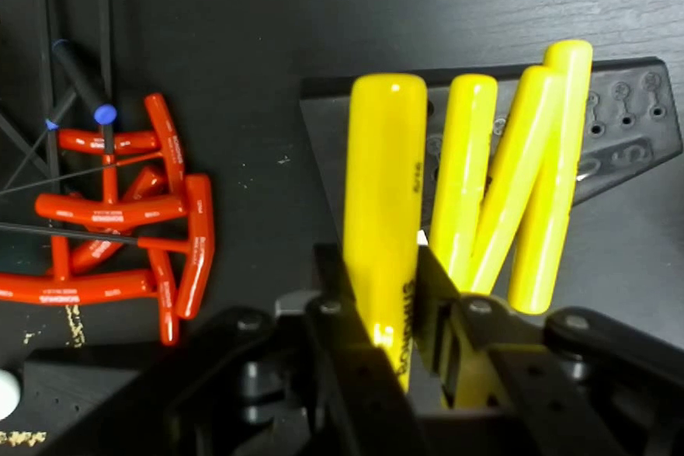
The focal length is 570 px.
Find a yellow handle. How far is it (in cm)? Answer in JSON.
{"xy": [388, 108], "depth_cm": 14.2}
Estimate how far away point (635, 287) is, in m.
0.340
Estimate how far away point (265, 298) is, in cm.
40.1
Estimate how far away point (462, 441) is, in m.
0.090
